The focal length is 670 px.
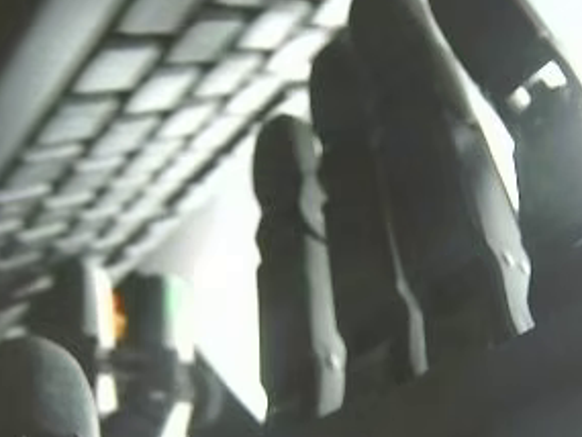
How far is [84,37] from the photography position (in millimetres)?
127

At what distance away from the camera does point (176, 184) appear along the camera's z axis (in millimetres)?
234

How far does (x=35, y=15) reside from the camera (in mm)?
113

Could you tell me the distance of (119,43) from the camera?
5.32 inches

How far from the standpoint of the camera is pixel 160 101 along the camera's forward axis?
0.165m
